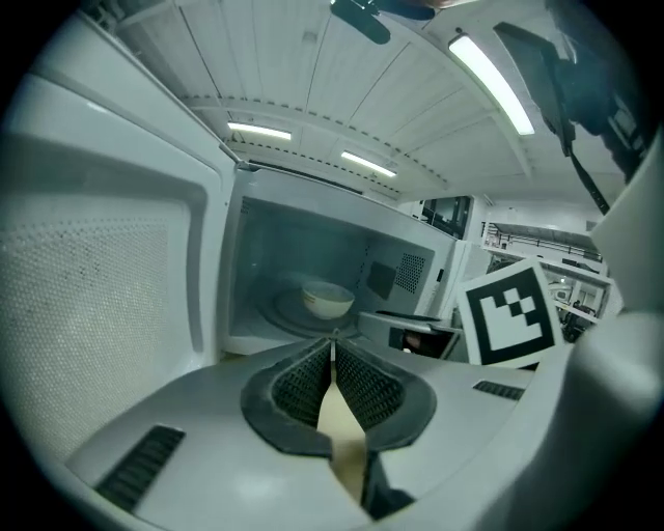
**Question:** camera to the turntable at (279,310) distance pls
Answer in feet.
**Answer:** Roughly 0.9 ft.

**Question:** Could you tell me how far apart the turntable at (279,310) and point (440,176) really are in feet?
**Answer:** Roughly 13.3 ft.

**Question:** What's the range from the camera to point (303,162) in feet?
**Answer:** Roughly 12.2 ft.

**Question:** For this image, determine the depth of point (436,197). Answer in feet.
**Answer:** Roughly 12.0 ft.

